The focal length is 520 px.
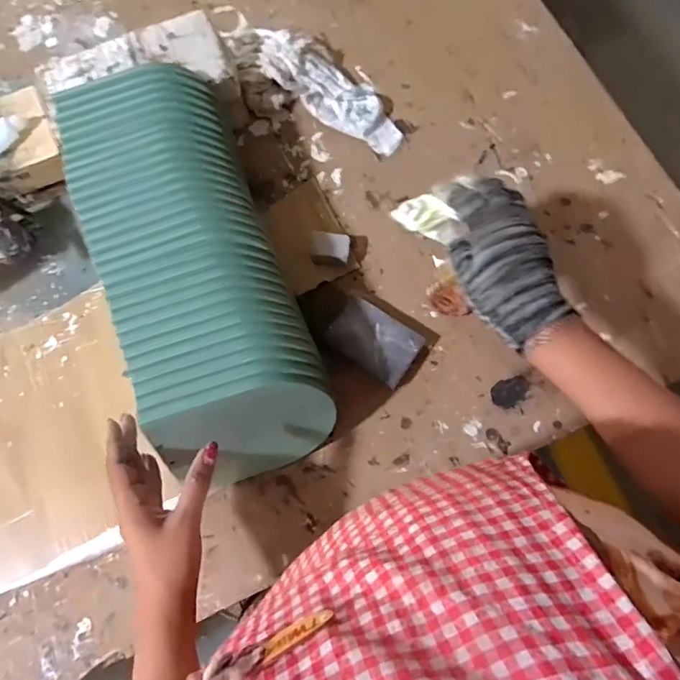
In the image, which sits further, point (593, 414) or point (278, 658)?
point (593, 414)

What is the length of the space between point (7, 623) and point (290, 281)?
0.476 meters

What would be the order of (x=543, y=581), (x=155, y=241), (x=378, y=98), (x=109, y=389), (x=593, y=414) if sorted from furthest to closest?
1. (x=378, y=98)
2. (x=109, y=389)
3. (x=155, y=241)
4. (x=593, y=414)
5. (x=543, y=581)

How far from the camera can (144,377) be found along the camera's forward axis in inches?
18.33

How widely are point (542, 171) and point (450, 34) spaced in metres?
0.247

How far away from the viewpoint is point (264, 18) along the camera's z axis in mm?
768

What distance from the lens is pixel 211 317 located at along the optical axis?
1.635ft

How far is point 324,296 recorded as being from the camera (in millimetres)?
643

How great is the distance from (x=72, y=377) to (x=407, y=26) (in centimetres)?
66.2

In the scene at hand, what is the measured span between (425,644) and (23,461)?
1.827 ft

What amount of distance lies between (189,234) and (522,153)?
440mm

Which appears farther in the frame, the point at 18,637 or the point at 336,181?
the point at 336,181

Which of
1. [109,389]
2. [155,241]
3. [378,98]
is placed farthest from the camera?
[378,98]

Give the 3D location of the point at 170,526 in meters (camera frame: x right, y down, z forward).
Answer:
(-0.137, 0.151, 0.422)

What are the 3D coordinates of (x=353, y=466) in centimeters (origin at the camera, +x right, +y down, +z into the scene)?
(1.5, 14.1, 57.9)

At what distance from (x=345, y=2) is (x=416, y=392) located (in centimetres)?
59.0

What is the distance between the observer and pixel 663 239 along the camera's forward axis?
25.82 inches

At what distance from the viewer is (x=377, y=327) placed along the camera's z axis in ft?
1.973

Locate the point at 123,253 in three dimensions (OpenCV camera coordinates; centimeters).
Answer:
(-21.3, -8.5, 51.3)

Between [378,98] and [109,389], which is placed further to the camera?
[378,98]

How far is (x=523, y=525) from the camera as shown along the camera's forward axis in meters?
0.233

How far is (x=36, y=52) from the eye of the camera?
2.478 feet

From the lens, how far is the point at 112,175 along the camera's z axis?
1.794 feet
